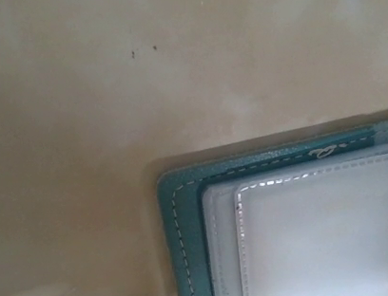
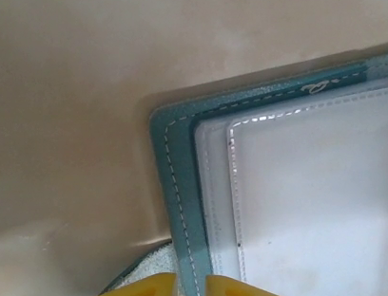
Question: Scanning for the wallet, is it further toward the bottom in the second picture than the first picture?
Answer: no

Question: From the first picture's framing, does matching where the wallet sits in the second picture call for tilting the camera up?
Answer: no

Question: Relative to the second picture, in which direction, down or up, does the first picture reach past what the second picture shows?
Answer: up

